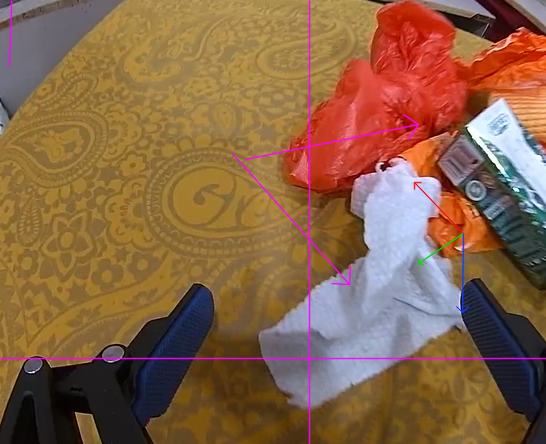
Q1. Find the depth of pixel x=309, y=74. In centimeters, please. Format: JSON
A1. {"estimate_cm": 24.7}

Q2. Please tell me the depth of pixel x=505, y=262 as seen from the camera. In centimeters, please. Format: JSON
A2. {"estimate_cm": 17.2}

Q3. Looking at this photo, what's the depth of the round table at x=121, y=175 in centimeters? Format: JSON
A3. {"estimate_cm": 18.9}

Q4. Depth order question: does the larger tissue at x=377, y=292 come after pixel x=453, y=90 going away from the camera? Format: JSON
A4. {"estimate": false}

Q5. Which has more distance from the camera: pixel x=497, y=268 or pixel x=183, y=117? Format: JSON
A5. {"estimate": "pixel x=183, y=117"}

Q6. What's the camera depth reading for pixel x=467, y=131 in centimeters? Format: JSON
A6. {"estimate_cm": 14.5}

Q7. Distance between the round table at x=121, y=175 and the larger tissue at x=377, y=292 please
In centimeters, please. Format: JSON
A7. {"estimate_cm": 16.1}

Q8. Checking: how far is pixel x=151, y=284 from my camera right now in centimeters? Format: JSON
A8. {"estimate_cm": 16.0}

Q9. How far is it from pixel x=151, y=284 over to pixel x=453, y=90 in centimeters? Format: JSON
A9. {"estimate_cm": 22.2}

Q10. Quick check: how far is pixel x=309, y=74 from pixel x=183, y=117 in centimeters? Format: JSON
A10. {"estimate_cm": 11.0}

